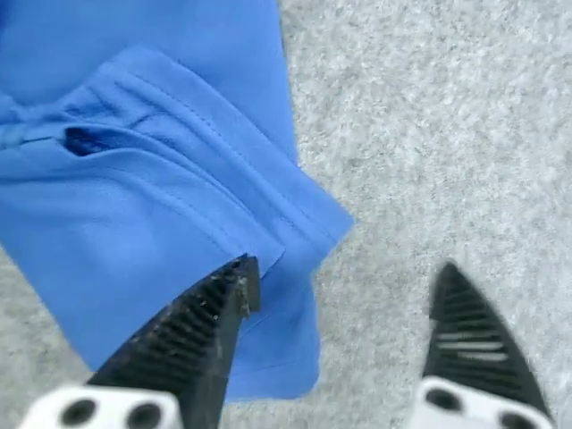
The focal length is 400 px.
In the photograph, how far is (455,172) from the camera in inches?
7.63

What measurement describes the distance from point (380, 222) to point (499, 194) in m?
0.062

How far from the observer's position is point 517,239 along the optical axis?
21.6cm

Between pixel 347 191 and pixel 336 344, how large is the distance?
9.0 cm

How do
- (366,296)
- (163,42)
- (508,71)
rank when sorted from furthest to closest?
1. (366,296)
2. (508,71)
3. (163,42)

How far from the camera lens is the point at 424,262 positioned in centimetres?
21.2

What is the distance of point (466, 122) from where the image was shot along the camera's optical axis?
18.4 cm

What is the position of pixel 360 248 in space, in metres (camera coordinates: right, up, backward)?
(0.040, -0.020, -0.202)

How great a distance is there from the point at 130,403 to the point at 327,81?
0.447 ft

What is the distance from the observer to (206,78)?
0.495 ft

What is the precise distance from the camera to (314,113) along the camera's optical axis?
6.74 inches

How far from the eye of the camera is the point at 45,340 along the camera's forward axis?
0.636 feet

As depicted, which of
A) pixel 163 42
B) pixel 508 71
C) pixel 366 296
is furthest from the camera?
pixel 366 296

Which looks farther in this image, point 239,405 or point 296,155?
point 239,405

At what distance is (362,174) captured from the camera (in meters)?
0.186

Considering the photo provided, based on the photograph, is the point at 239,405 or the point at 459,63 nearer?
the point at 459,63

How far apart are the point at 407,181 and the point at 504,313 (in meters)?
0.111

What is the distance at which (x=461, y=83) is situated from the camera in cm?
17.6

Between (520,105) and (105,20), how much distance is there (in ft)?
0.581

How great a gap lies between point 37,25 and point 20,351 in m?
0.148

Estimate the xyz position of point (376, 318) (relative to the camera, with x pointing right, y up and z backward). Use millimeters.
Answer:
(52, -60, -222)

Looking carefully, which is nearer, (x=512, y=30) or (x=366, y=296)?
(x=512, y=30)

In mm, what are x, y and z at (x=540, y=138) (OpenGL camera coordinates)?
(124, 34, -194)
